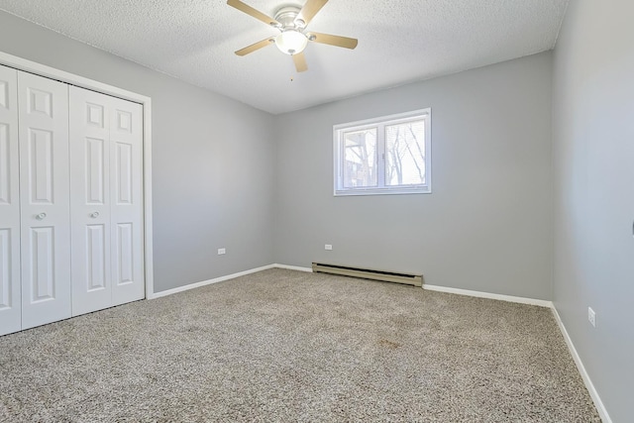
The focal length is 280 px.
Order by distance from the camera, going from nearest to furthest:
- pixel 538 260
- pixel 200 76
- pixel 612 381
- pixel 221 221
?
pixel 612 381
pixel 538 260
pixel 200 76
pixel 221 221

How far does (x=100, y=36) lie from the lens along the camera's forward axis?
2652 millimetres

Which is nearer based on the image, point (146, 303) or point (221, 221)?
point (146, 303)

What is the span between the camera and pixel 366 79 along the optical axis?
11.9 ft

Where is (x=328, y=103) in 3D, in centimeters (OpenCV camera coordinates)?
(18, -169, 445)

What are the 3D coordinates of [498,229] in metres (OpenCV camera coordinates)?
(2.03, 0.20, 3.18)

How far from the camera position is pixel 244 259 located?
4.47m

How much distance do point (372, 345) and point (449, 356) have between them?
52 cm

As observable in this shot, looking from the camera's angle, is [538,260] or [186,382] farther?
[538,260]

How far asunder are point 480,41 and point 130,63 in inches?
143

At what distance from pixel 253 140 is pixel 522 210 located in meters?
3.77

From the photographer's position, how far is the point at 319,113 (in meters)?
4.54

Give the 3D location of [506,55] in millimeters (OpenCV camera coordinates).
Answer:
(2014, -1652, 3023)

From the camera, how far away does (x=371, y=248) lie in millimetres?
4055

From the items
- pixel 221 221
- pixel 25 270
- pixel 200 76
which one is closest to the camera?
pixel 25 270

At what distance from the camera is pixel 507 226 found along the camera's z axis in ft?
10.3

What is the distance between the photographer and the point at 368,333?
2.32 metres

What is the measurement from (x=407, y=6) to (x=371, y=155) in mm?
2065

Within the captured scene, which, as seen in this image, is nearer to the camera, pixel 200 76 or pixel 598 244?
pixel 598 244

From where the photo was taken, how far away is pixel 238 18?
2.39 m

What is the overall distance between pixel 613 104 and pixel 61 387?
3.22 m

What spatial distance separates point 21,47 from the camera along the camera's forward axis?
2.39 metres

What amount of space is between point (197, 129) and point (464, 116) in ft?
11.0
